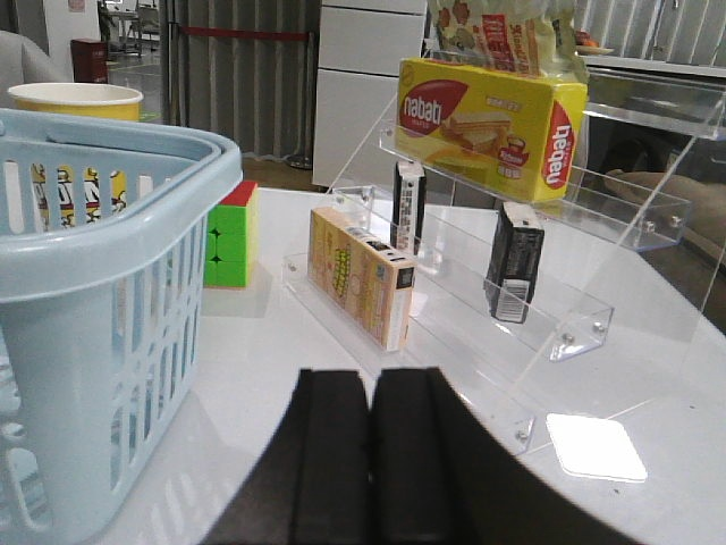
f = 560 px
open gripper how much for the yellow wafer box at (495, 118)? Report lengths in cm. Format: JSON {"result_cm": 9.1}
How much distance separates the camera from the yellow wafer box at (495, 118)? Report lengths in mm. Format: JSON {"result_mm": 453}
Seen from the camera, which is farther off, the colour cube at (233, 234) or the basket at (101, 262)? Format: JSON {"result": "colour cube"}
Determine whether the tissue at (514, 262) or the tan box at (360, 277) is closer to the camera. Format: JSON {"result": "tissue"}
